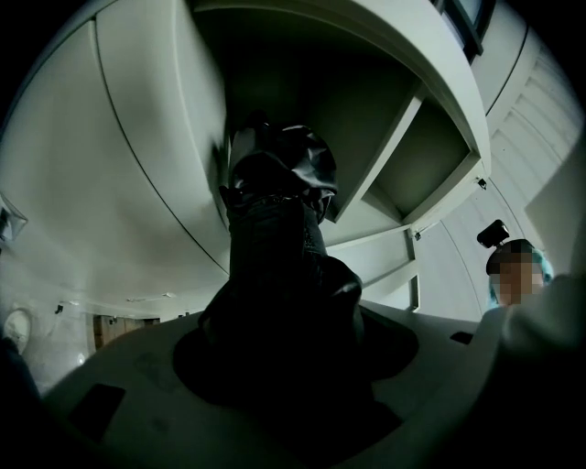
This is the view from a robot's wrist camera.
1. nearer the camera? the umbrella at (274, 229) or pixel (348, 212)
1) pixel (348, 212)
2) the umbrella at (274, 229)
2)
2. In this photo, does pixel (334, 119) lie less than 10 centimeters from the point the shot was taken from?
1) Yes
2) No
2)
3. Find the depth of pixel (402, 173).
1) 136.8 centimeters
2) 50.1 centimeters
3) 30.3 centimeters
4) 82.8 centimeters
3)
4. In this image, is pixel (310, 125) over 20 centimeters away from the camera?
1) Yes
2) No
1)
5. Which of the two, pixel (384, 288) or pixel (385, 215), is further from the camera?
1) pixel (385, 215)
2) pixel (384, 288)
1)
